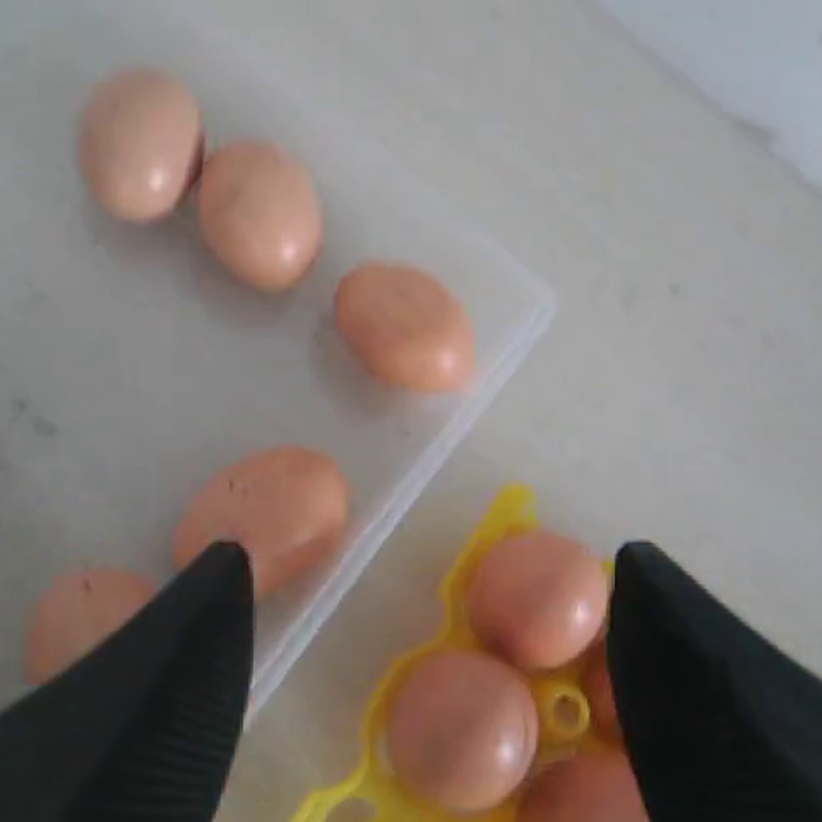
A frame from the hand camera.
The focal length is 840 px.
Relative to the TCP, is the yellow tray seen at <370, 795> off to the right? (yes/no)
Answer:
no
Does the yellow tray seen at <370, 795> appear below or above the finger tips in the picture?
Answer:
below
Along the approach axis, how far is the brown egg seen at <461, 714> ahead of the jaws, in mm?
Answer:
85mm
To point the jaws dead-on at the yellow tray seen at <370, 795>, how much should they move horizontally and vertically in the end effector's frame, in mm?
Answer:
21mm left, 134mm down
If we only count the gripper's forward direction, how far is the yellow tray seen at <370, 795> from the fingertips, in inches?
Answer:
3.6in
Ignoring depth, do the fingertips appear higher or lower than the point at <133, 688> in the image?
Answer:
higher
